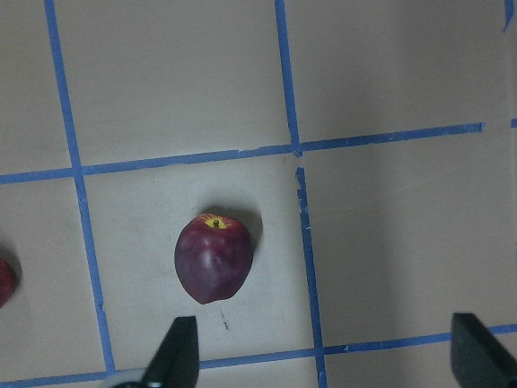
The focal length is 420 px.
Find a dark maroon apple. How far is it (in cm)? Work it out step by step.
Location: (214, 251)
Edges: (214, 215), (214, 300)
Span in the image = 300 - 215 = 85 px
True span ≈ 8.4 cm
Depth = focal length · true span / span in the image = 420 · 8.4 / 85 = 41.5 cm
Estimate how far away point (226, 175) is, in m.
0.457
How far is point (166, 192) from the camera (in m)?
0.458
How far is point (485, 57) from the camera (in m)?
0.446
